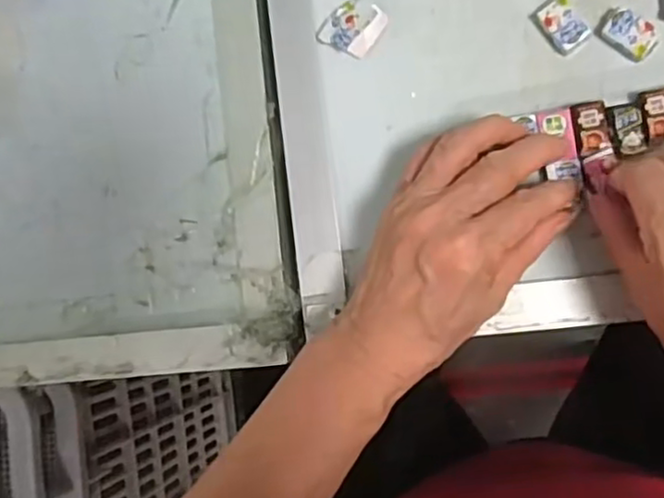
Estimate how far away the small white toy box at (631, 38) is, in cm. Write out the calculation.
Edge pixels: (602, 17), (654, 49)
True size: about 3.0 cm
Size in pixels = sqrt((654 - 602)^2 + (49 - 17)^2) = 61 px
Focal length: about 690 px
Distance = focal length * true size / size in pixels = 690 * 3.0 / 61 = 33.9 cm
